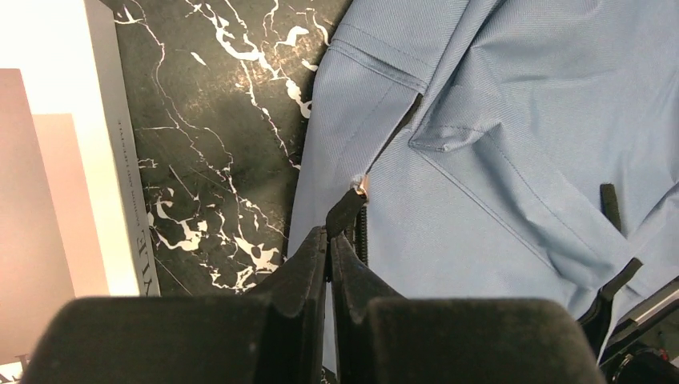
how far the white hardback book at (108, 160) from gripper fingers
About 11.9 cm
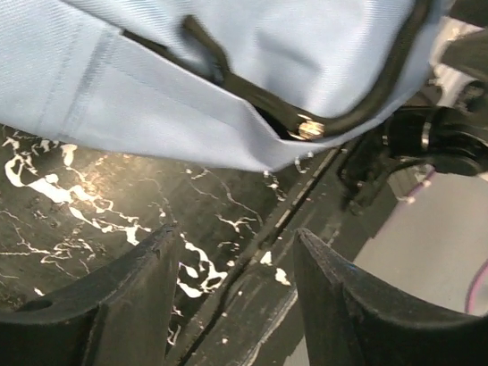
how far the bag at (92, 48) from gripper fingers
About 10.2 cm
